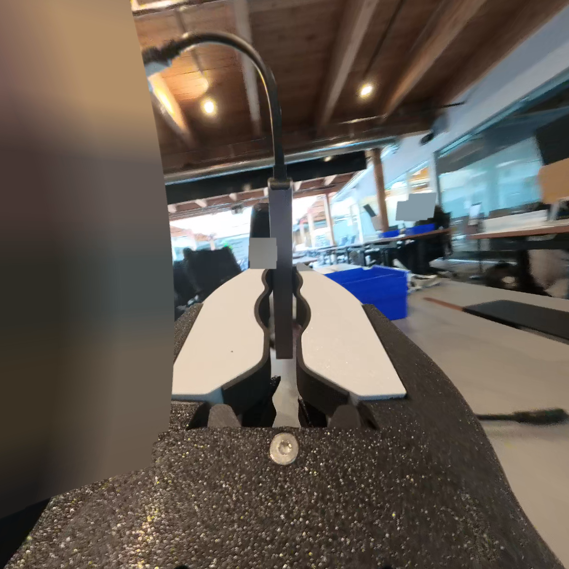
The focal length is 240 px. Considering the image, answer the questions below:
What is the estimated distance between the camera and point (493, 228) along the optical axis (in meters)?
1.877

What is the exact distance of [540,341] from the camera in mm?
339

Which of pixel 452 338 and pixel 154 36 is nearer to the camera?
pixel 452 338

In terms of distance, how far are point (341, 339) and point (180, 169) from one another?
17.980 feet

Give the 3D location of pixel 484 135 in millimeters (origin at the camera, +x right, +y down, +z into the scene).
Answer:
(3472, -2596, 4153)

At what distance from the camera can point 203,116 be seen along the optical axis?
13.256 ft

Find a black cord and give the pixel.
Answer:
[265, 80]

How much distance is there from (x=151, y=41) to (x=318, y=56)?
6.795 feet

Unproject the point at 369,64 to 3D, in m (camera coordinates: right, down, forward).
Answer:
(1.264, -3.292, 3.567)

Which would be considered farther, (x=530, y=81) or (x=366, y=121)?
(x=366, y=121)

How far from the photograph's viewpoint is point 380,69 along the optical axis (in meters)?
3.735

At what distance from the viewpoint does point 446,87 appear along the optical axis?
173.32 inches

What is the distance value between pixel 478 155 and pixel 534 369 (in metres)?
5.713

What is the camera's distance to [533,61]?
10.378 feet

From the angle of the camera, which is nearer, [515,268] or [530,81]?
[515,268]

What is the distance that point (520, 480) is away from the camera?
170 millimetres

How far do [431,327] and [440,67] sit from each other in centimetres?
553.6

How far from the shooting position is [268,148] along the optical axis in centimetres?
467.4
